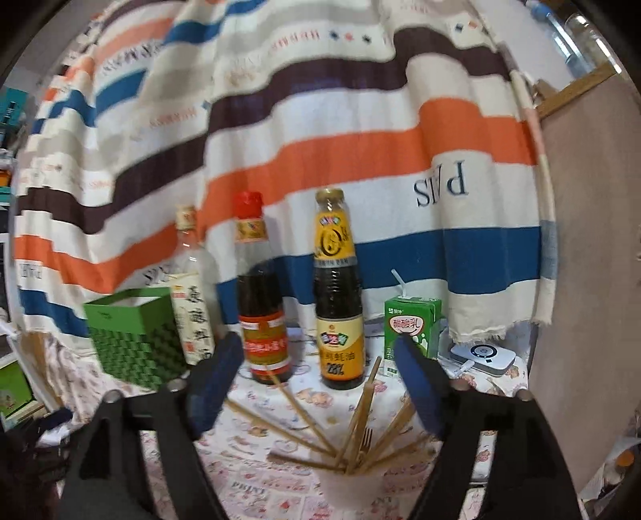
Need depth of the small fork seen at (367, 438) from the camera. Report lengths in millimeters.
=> 252
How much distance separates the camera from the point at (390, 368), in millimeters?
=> 300
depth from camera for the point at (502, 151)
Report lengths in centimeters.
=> 20.0
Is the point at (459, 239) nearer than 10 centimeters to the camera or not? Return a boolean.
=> False
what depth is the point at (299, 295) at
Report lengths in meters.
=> 0.320
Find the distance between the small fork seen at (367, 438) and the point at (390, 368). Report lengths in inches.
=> 4.0
